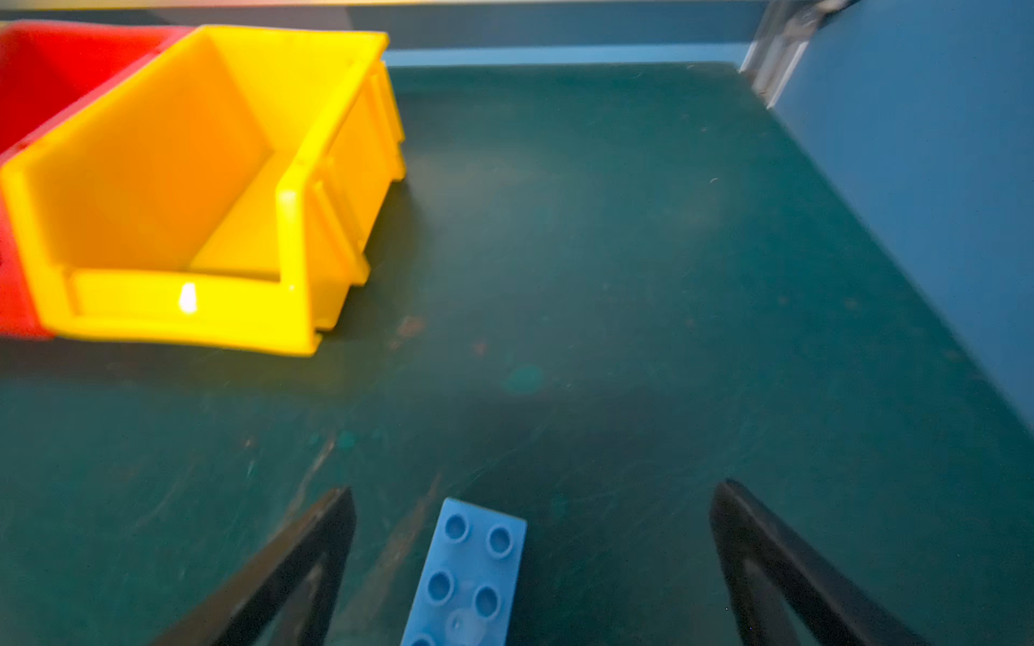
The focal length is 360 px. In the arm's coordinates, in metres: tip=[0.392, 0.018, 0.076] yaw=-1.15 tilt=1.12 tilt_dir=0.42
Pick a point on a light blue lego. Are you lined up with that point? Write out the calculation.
Light blue lego: at (468, 580)
Going straight down, the gripper lands at: (512, 535)
Gap right in the image ≈ -0.015 m
Gap up in the image ≈ -0.012 m
Image right, in the arm's axes = (cos(yaw), sin(yaw)) = (cos(-1.15), sin(-1.15)) = (0.408, -0.913)
Image up, in the arm's axes = (-sin(yaw), cos(yaw)) = (0.913, 0.408)
Move = gap right × image right + gap up × image up = -0.015 × (0.408, -0.913) + (-0.012) × (0.913, 0.408) = (-0.017, 0.009) m
Goal = tip + move = (0.392, 0.018) + (-0.017, 0.009) = (0.375, 0.027) m
Length of the move = √((-0.017)² + 0.009²) = 0.019 m
Lined up (within 0.02 m)? 0.019 < 0.02, so yes
